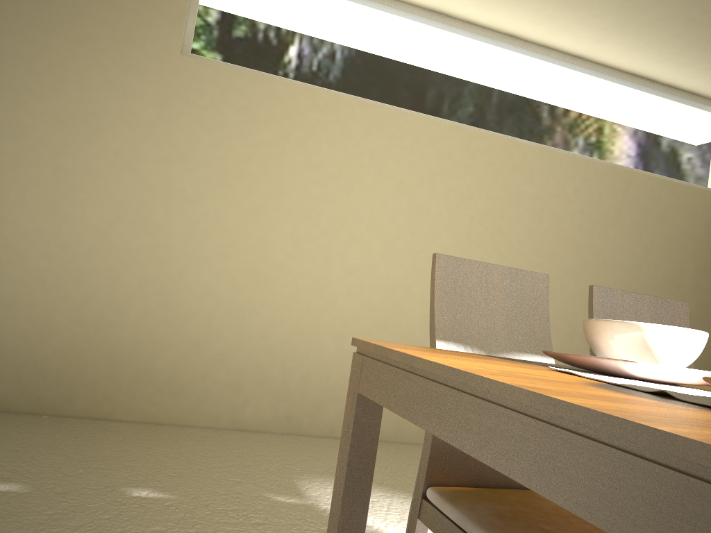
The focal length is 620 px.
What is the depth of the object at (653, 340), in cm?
125.0
